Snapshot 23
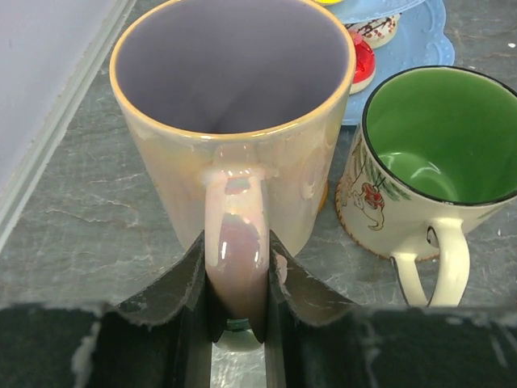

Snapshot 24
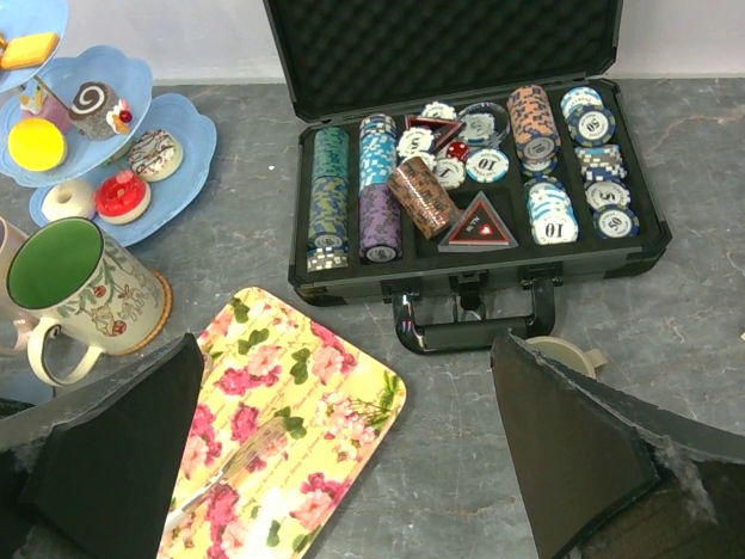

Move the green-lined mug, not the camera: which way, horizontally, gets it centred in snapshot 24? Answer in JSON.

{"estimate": "right"}

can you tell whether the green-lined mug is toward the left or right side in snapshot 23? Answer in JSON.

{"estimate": "right"}

